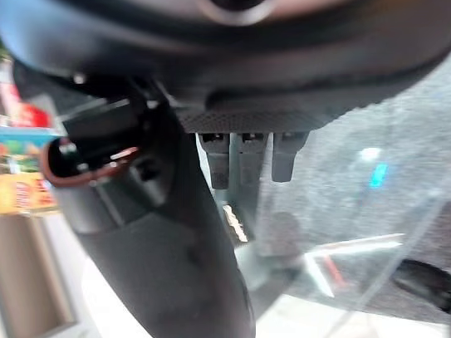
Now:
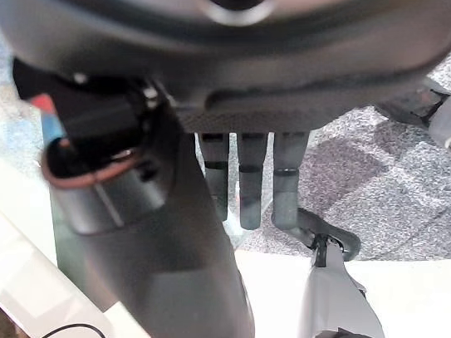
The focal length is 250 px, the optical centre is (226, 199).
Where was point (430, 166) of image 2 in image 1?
out of view
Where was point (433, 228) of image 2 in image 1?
out of view
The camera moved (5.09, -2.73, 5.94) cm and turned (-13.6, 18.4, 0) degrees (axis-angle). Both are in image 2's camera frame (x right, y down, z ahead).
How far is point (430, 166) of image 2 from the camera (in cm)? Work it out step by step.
Match in image 1: out of view, so can't triangulate
Depth ≈ 50.3 cm
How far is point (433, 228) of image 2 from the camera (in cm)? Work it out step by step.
Match in image 1: out of view, so can't triangulate
Depth ≈ 52.6 cm
